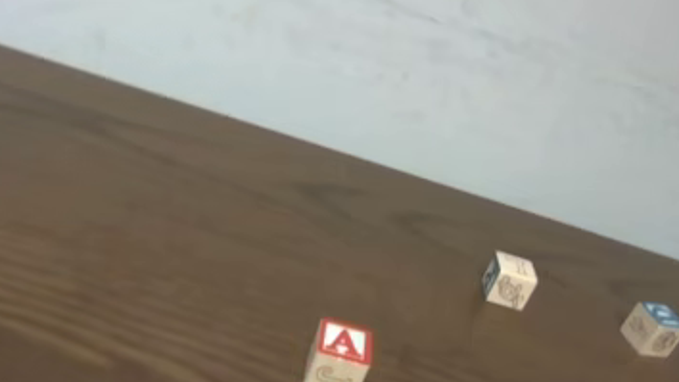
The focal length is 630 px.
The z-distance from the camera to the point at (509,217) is 24 inches.
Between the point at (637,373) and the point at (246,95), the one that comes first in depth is the point at (637,373).
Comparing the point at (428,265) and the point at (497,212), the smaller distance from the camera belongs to the point at (428,265).
